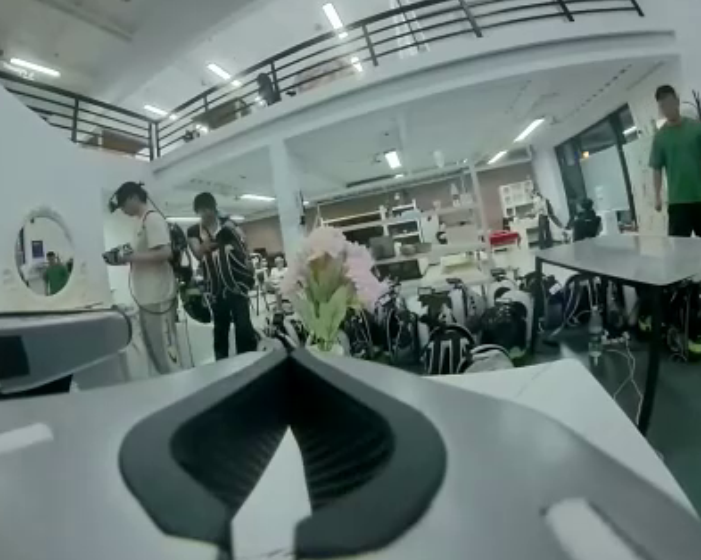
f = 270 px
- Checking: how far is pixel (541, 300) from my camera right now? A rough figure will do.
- 1.9 m
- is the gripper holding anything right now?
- no, the gripper doesn't seem to be holding anything.
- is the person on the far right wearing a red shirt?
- no, it's green
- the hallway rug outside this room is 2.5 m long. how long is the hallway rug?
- the hallway rug is 2.5 m long.
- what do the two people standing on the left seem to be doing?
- wearing backpacks and handling gear
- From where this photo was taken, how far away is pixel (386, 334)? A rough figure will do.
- 2.1 m
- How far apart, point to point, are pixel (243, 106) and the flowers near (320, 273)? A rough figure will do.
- 3.9 m
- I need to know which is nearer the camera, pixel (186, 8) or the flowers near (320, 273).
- the flowers near (320, 273)
